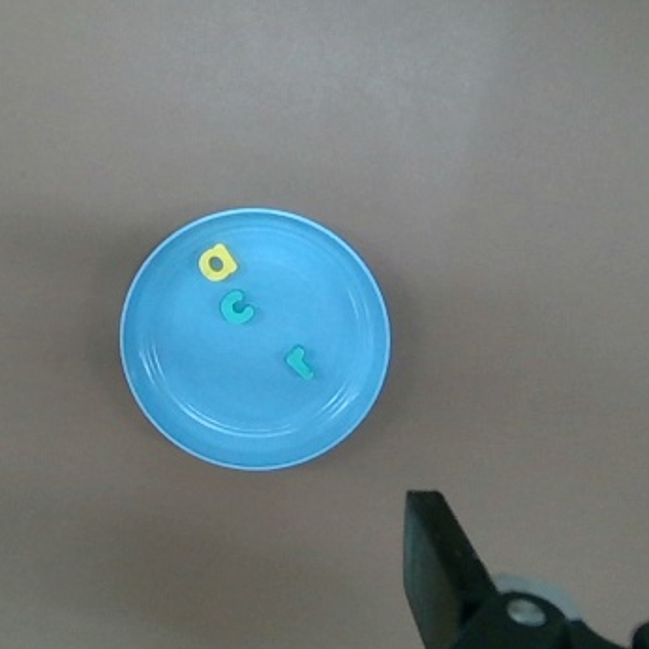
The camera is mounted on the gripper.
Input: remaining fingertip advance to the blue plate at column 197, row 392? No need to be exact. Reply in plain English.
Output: Along the gripper's pointing direction, the blue plate at column 197, row 392 lies ahead of the fingertips by 389 mm.
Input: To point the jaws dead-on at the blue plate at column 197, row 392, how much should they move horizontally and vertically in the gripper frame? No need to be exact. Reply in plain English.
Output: To center the blue plate at column 197, row 392 on the tool axis, the gripper moves 22 mm left and 96 mm down.
